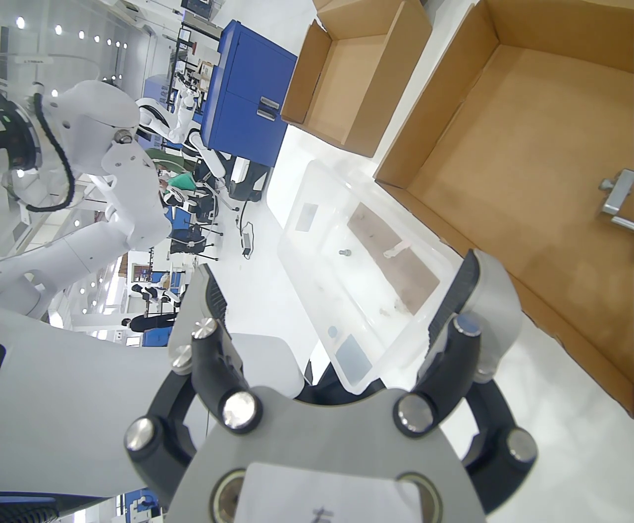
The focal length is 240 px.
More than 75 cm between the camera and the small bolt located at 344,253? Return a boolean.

false

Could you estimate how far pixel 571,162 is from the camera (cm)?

Approximately 20.7 cm.

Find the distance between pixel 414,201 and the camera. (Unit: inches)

It's roughly 12.4 in from the lens.

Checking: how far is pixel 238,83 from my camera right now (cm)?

The camera is 120.6 cm from pixel 238,83.

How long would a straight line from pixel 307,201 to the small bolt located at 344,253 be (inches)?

Just about 4.6 in.

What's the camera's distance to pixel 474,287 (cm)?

Roughly 7.8 cm.

